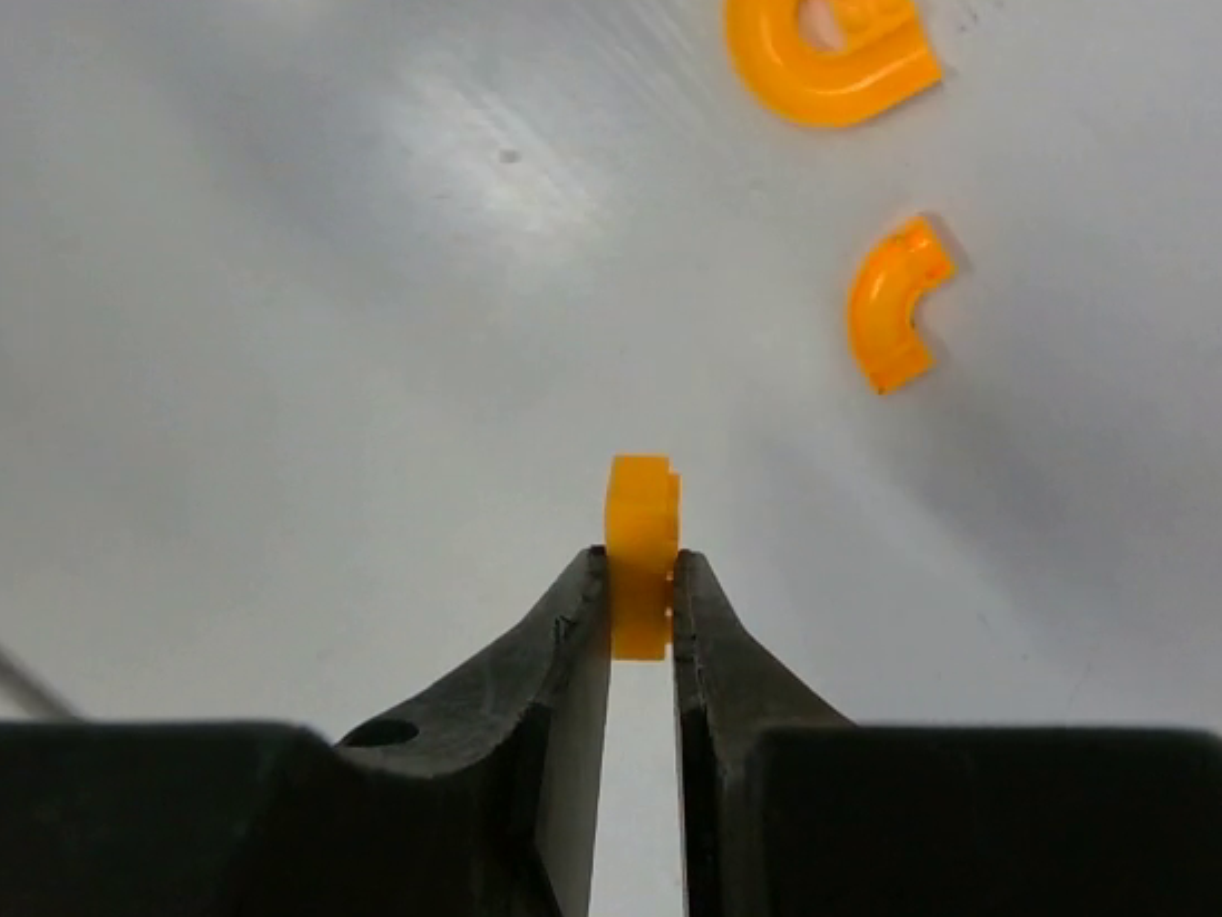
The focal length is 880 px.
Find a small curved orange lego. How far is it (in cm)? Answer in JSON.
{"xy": [910, 264], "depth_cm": 20.8}
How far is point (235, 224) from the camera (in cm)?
24.3
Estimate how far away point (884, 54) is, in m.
0.19
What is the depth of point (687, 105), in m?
0.21
